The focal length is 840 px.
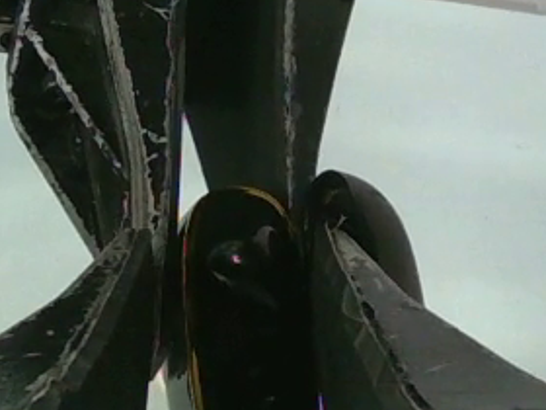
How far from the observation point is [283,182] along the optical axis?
165 millimetres

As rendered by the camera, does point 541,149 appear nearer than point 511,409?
No

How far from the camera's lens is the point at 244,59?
6.62 inches

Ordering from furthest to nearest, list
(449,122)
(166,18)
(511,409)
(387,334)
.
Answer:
1. (449,122)
2. (166,18)
3. (387,334)
4. (511,409)

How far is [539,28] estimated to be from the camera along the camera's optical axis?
0.82 metres

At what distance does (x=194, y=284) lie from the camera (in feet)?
0.48

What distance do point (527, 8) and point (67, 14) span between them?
2.648ft

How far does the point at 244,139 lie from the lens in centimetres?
16.9

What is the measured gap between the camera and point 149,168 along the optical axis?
0.15 m

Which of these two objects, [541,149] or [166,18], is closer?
[166,18]

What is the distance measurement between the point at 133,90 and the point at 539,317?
1.768 feet

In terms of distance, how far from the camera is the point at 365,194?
150mm

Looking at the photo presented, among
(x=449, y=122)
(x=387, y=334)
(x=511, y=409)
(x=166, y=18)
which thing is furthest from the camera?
(x=449, y=122)

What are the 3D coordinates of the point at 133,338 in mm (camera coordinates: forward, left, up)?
(109, 18, -17)

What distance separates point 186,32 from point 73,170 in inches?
1.61

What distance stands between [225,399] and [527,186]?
599 mm

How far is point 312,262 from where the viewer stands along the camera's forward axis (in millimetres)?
138

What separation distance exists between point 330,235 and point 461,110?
610mm

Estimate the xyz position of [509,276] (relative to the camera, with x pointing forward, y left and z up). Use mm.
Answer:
(646, -178, -53)

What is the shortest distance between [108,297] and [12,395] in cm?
3.2

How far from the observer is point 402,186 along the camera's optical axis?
65.7cm

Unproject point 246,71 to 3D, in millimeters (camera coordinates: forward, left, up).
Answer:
(168, 5, 27)
